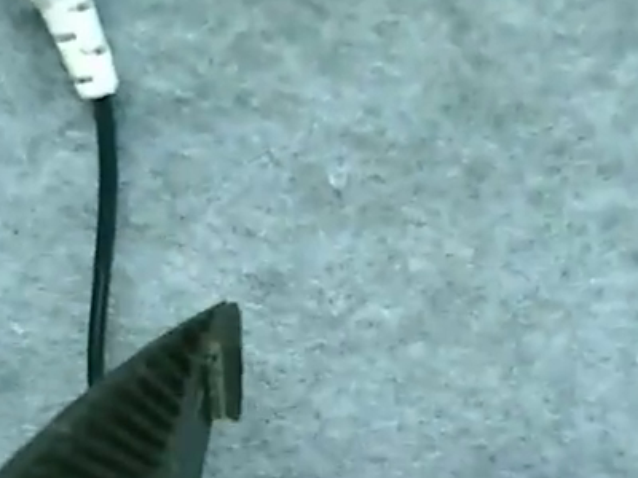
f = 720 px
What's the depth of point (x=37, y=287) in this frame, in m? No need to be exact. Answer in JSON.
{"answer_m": 0.14}
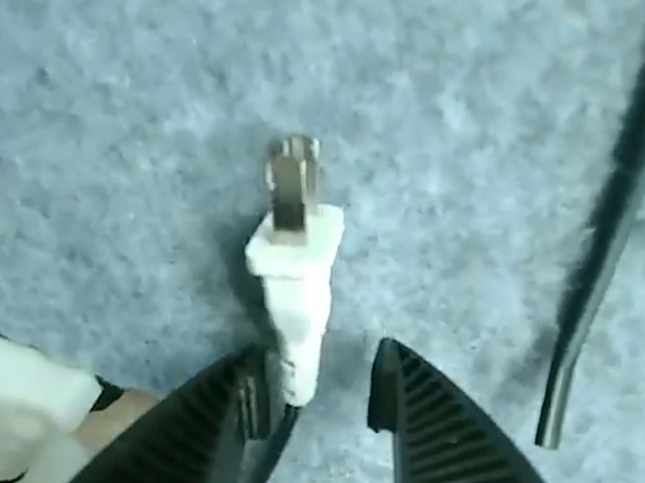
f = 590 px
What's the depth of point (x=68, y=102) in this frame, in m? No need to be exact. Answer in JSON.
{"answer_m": 0.11}
